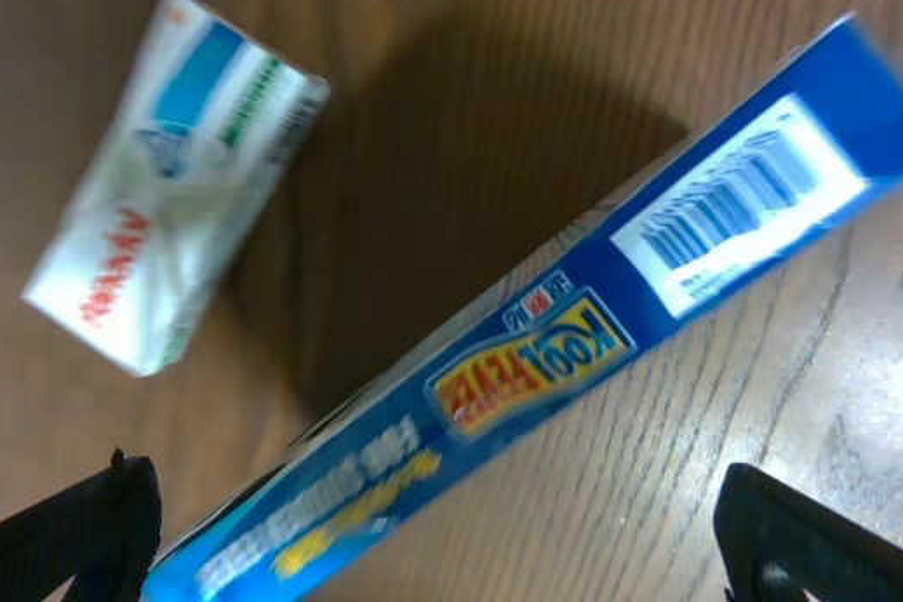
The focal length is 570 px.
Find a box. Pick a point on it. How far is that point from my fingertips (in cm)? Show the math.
Where the fingertips would meet: at (435, 507), depth ≈ 9.5 cm
Box: at (830, 136), depth ≈ 8.4 cm
Ahead = object depth − fingertip depth = 8.4 − 9.5 = -1.1 cm
Right of the fingertips ≈ 5.9 cm
Down from the fingertips ≈ -5.9 cm
Distance = √(ahead² + right² + down²) = √((-1.1)² + 5.9² + (-5.9)²) = 8.4 cm
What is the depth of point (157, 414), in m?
0.233
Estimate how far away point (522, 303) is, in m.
0.098
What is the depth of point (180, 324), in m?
0.200
